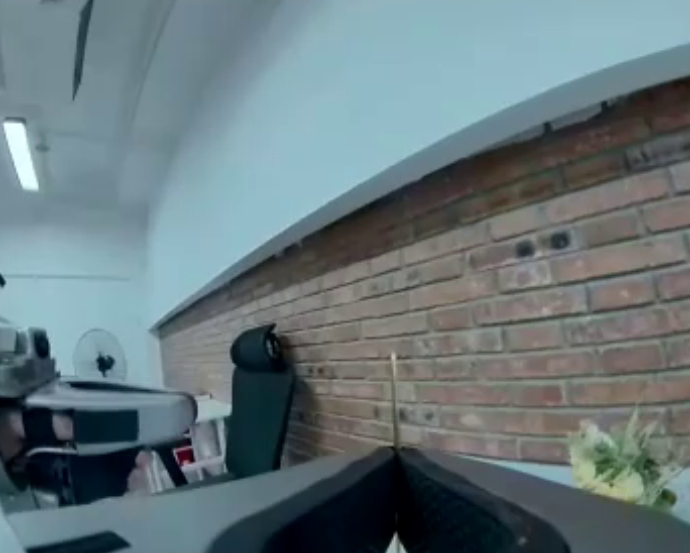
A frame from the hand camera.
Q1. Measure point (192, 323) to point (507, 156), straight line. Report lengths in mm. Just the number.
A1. 2479

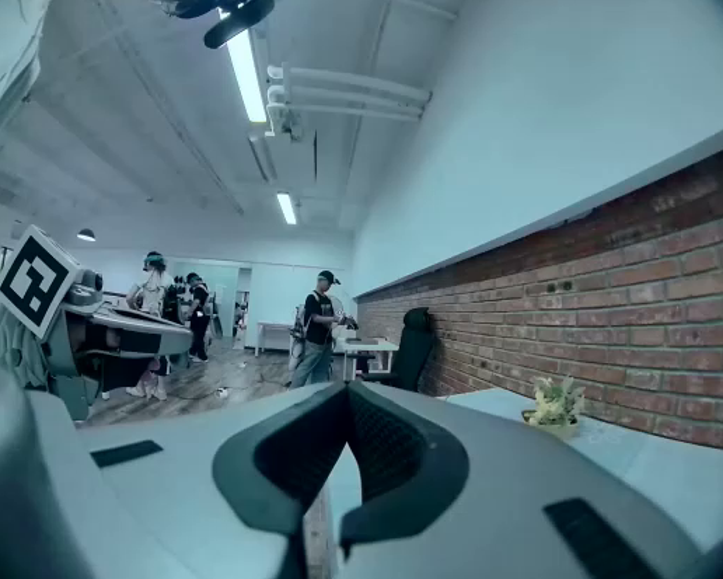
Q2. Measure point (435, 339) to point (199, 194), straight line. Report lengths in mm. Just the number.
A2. 4996

